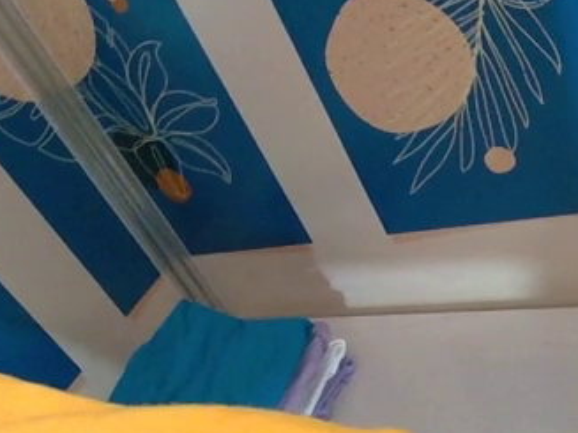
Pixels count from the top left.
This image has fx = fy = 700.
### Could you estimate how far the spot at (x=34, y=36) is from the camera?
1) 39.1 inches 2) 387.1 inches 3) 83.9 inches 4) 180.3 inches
1) 39.1 inches

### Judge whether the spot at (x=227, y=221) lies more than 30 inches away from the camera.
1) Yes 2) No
1) Yes

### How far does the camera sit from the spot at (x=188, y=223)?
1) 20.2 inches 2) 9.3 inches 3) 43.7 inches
3) 43.7 inches

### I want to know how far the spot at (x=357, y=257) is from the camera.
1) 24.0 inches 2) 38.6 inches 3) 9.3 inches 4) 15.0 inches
2) 38.6 inches

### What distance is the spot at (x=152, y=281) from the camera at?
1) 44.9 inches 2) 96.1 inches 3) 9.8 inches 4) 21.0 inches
1) 44.9 inches

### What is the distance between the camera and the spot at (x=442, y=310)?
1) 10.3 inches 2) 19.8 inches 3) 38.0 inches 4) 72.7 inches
3) 38.0 inches

